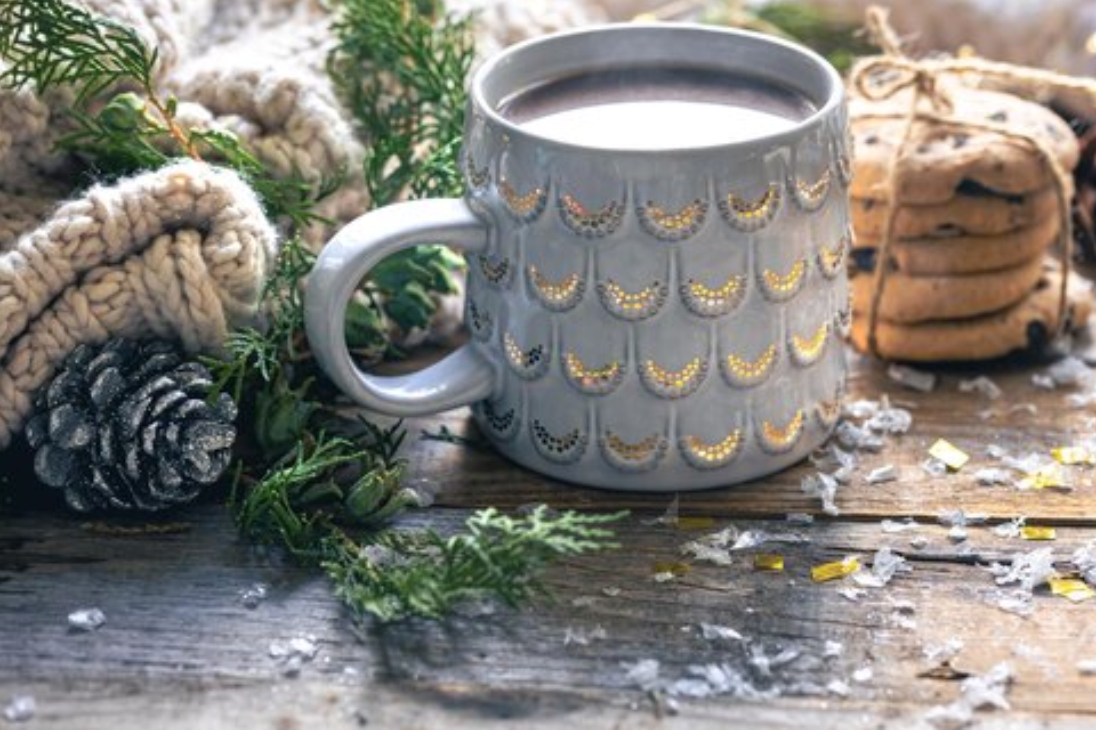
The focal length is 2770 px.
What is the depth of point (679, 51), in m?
0.685
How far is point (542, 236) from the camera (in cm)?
63.4
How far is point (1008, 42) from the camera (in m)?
0.823
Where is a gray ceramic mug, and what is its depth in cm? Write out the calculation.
Location: (631, 279)
Edge pixels: (316, 343), (845, 229)
Apparent size = √((845 − 316)² + (343 − 229)²) = 541 px
Actual size ≈ 12.5 cm
Distance = focal length × actual size ÷ apparent size = 2770 × 12.5 ÷ 541 = 64.0 cm
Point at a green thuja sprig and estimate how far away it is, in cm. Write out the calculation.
Location: (464, 562)
Edge pixels: (336, 589), (624, 516)
Apparent size = √((624 − 336)² + (589 − 516)²) = 297 px
Actual size ≈ 6.5 cm
Distance = focal length × actual size ÷ apparent size = 2770 × 6.5 ÷ 297 = 60.6 cm
